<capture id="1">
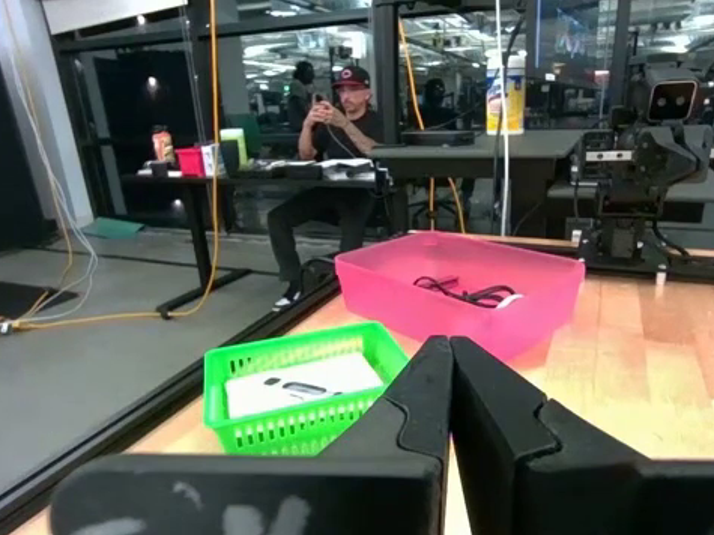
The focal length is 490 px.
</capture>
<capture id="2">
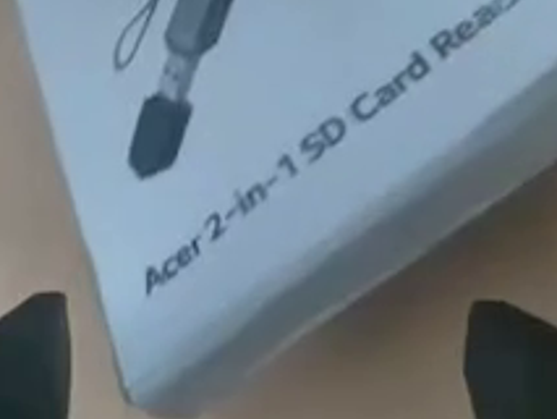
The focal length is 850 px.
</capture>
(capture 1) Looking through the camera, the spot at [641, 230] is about 2.2 feet away.
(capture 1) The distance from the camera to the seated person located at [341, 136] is 8.8 feet.
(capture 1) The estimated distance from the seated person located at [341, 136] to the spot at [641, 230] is 7.2 feet.
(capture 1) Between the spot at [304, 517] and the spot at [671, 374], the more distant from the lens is the spot at [671, 374].
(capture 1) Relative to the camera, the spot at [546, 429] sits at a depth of 0.2 feet.
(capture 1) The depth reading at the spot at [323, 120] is 8.8 feet.
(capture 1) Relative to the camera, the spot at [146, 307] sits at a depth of 9.7 feet.
